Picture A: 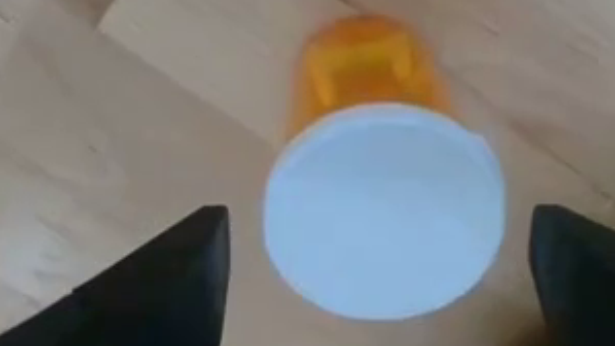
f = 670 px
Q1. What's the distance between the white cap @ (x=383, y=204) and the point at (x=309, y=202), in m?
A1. about 0.013 m

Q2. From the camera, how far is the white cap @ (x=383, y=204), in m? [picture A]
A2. about 0.120 m

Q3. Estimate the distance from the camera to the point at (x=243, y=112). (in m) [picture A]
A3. about 0.186 m

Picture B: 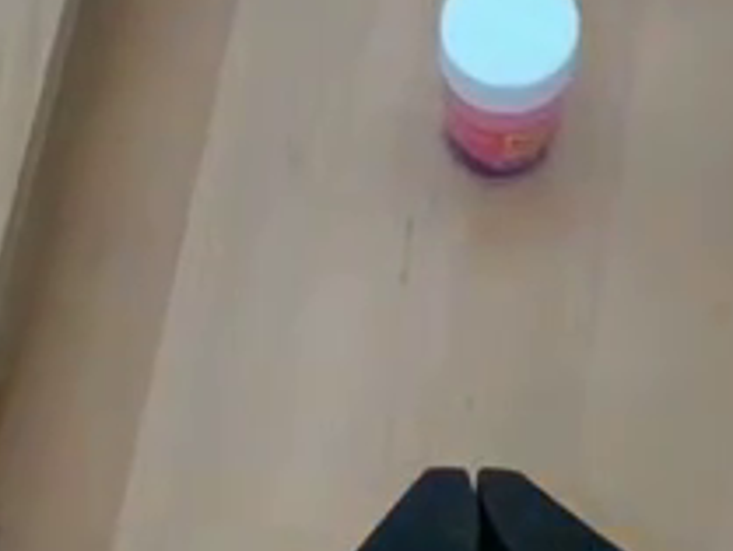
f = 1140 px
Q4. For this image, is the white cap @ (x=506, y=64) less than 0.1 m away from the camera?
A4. no

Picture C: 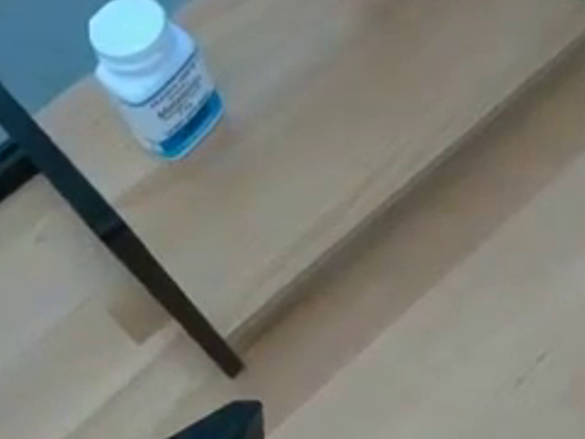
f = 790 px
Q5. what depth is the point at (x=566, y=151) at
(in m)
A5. about 0.482 m

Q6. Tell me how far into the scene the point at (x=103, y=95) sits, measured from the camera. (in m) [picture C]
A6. about 0.503 m

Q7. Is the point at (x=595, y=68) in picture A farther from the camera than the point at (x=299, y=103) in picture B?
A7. no

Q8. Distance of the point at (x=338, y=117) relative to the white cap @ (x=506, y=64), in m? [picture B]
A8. about 0.094 m

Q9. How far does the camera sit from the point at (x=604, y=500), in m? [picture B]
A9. about 0.354 m

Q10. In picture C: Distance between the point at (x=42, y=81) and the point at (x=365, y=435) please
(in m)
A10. about 1.500 m

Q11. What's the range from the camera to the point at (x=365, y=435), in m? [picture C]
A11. about 0.422 m

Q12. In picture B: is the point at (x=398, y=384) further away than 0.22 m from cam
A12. yes

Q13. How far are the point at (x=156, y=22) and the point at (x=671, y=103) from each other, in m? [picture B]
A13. about 0.184 m

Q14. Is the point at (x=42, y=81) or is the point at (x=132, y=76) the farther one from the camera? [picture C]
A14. the point at (x=42, y=81)

